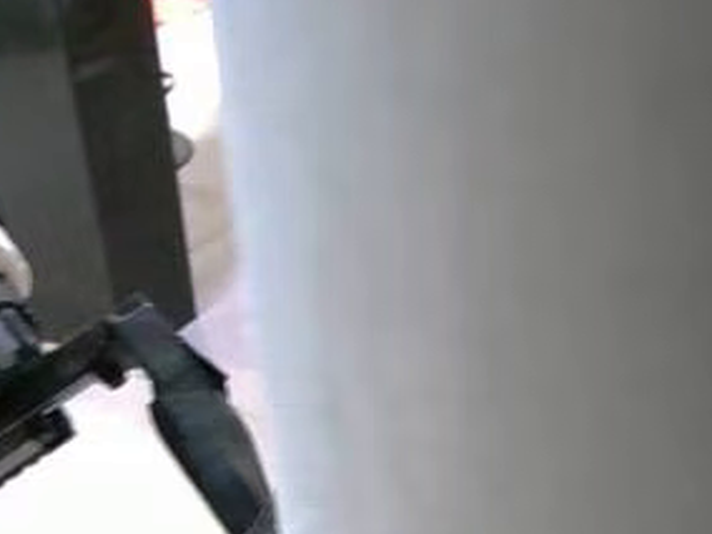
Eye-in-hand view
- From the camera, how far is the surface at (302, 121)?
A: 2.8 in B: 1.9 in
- B
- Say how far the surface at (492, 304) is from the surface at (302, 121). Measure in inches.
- 0.5 in
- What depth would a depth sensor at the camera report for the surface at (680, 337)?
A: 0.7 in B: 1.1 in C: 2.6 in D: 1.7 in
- D
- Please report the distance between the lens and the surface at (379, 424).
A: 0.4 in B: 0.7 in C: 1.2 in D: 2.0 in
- D
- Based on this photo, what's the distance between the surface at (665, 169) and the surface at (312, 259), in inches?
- 0.7 in
